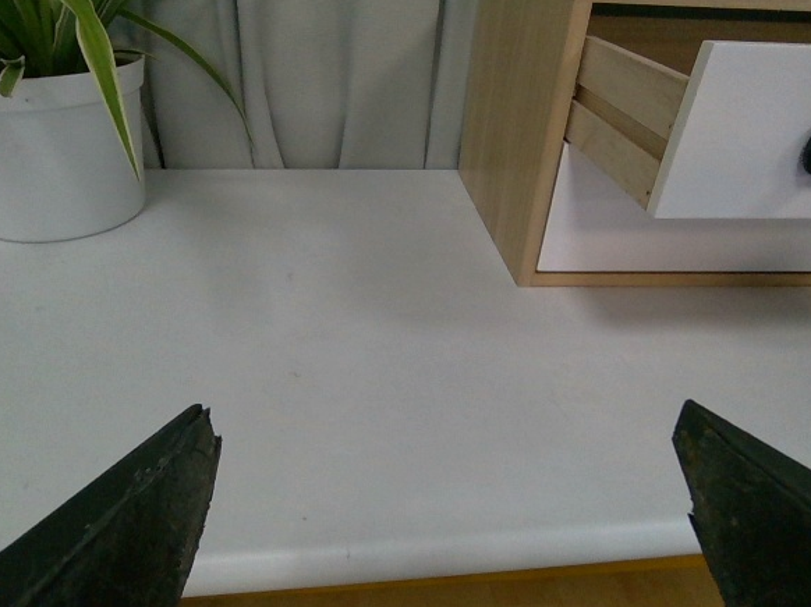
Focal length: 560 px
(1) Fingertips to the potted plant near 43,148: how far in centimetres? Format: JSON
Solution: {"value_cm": 44.2}
